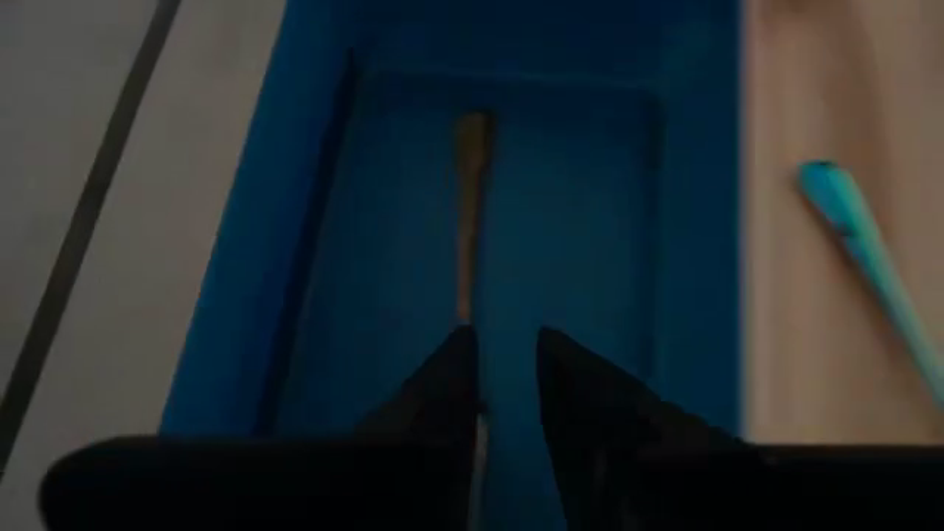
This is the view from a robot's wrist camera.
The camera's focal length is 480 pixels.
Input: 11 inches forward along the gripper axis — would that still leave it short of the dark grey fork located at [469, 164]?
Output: No.
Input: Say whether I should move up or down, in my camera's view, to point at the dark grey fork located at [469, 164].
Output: Up.
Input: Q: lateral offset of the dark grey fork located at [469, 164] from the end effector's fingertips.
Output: Left: 0.5 inches.
